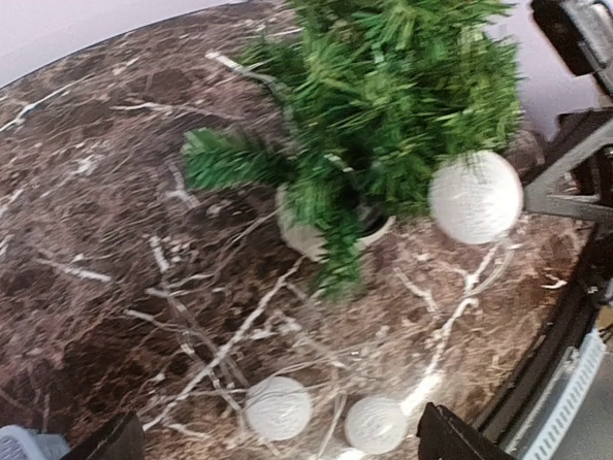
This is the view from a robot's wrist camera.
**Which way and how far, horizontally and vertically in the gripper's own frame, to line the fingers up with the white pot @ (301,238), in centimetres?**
2.0 centimetres right, then 3.2 centimetres down

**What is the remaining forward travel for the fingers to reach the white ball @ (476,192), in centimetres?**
About 8.5 centimetres

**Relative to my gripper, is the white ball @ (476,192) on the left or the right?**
Right

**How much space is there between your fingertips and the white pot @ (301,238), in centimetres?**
About 22.3 centimetres

